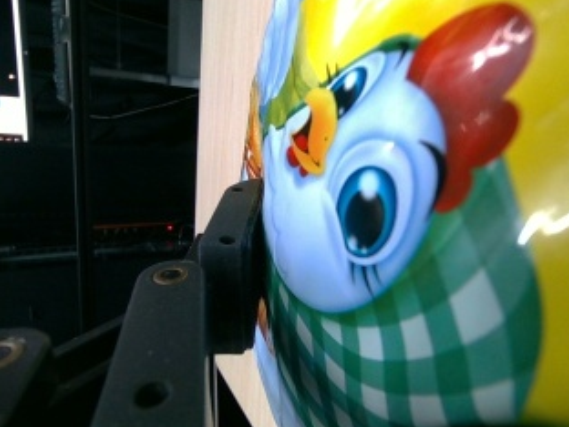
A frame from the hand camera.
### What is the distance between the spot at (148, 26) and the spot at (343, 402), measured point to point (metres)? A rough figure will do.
~1.98 metres

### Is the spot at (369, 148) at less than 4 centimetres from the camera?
No

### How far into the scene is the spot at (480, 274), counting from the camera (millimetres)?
~52 millimetres

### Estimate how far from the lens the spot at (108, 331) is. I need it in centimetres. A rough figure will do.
~8 centimetres

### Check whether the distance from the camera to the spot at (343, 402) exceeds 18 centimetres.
No

